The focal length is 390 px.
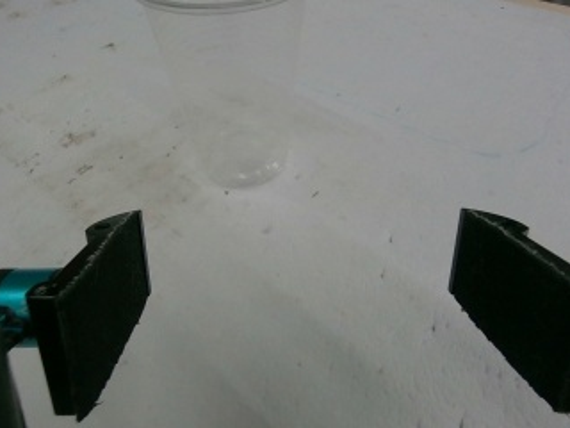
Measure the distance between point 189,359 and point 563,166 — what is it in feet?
0.676

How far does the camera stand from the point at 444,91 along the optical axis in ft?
0.829

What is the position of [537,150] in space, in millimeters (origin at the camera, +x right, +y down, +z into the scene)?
(135, -34, 216)

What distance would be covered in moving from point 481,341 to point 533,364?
77 mm

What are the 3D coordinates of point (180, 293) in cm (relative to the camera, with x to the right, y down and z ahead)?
(-4.4, 3.3, 16.0)

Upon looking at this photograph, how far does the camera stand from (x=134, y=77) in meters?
0.266

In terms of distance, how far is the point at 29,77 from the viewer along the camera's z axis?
0.267 m

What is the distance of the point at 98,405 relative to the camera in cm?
13.2

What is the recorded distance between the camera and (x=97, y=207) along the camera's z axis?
0.189 metres

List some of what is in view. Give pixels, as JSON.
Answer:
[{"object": "cup", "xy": [230, 98]}]

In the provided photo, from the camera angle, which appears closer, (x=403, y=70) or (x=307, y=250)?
(x=307, y=250)

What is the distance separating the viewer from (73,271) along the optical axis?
2.70 inches

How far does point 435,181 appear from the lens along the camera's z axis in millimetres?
201

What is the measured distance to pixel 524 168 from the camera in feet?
0.682

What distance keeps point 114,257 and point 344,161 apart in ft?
0.496

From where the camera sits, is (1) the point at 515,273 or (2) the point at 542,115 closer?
(1) the point at 515,273

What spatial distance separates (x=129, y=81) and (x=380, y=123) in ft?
0.565

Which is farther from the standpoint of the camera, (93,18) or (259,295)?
(93,18)
